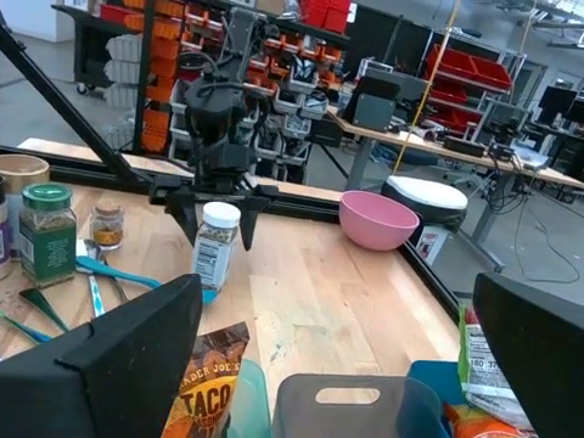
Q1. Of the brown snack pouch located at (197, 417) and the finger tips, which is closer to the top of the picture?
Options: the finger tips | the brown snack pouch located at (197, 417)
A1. the finger tips

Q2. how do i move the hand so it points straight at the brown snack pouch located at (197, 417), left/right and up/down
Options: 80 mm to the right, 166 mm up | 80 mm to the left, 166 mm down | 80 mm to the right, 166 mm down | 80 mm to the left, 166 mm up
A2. 80 mm to the left, 166 mm down

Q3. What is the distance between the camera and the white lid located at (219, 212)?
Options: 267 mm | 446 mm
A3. 446 mm

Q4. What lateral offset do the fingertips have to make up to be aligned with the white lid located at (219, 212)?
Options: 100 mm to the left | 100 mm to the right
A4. 100 mm to the left

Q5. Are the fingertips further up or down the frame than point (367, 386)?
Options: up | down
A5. up

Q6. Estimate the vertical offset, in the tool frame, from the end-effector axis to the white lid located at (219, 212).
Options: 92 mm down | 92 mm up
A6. 92 mm down

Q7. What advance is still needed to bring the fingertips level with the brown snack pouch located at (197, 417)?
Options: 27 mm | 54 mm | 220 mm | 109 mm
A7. 109 mm

